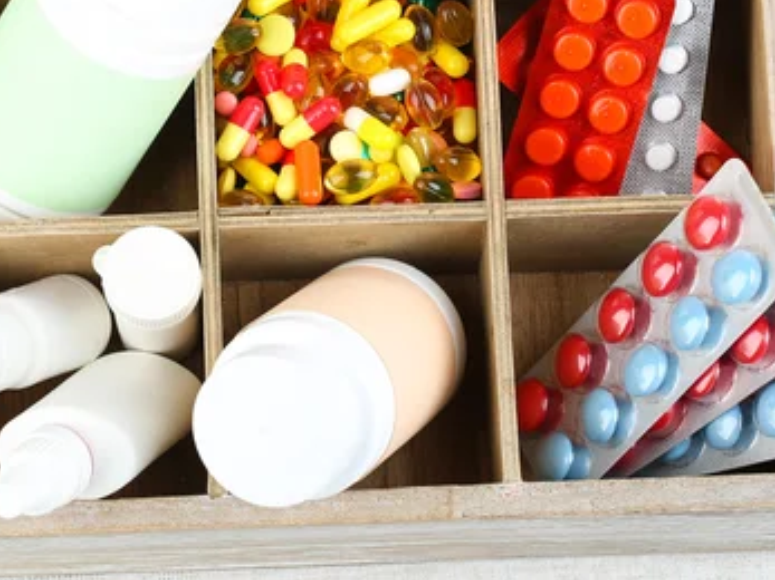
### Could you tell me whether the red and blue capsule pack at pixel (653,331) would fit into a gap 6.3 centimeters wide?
yes

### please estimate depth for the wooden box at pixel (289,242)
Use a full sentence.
The wooden box at pixel (289,242) appears at a camera distance of 75.2 centimeters.

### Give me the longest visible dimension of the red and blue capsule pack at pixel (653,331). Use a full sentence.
Based on the photo, the length of the red and blue capsule pack at pixel (653,331) is estimated at 8.8 centimeters.

